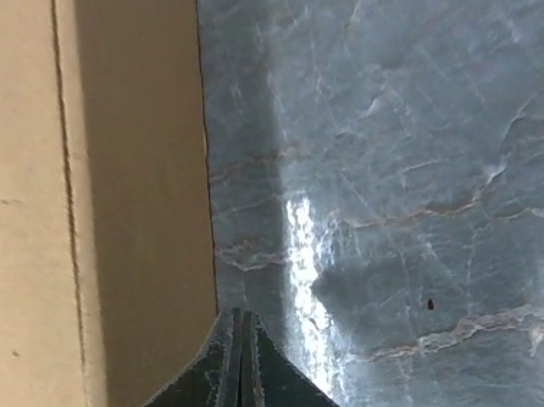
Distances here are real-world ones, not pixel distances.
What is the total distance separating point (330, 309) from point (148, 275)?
0.058 m

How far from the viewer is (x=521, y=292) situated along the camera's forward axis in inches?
5.98

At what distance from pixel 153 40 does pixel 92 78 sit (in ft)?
0.097

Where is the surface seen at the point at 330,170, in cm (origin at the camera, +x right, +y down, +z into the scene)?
(1.7, -1.0, 17.2)

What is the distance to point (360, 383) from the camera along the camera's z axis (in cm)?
17.1

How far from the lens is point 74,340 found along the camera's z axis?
5.42 inches

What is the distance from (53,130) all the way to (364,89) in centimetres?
8.7

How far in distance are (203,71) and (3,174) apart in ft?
0.241

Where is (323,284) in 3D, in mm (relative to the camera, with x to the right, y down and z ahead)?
(16, 25, 174)

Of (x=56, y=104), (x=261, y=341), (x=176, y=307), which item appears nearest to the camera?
(x=261, y=341)

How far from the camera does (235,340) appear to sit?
11.7 cm

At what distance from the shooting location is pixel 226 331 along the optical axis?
125mm

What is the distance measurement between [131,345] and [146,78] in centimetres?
7.3

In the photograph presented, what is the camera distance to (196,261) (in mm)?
176

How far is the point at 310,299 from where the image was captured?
0.176 meters

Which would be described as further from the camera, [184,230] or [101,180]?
[184,230]

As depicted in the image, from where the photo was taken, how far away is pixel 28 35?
0.140 m

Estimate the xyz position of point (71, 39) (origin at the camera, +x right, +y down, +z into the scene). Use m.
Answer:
(-0.048, -0.039, 0.135)

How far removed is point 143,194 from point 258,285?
5.2 cm

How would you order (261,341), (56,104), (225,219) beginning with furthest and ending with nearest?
(225,219) → (56,104) → (261,341)

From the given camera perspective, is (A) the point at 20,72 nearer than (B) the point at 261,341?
No

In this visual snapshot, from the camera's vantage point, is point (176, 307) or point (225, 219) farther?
point (225, 219)

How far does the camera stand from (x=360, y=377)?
171mm
